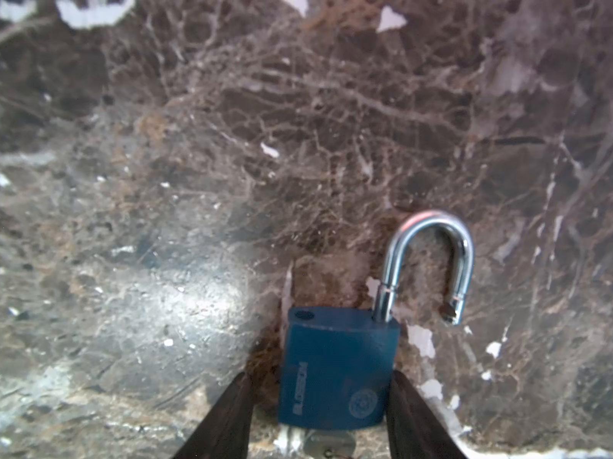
Operator: How far off is the blue padlock located at (334, 357) from whoever took this picture?
Robot: 8.1 cm
Operator: Tell me the distance between the point at (495, 161) and the blue padlock located at (334, 357).
Robot: 8.0 cm
Operator: How far from the camera would you say the point at (333, 340) is?
Robot: 8.1 cm
Operator: What distance is there between the point at (79, 162) and the point at (566, 401)?
Robot: 19.5 cm
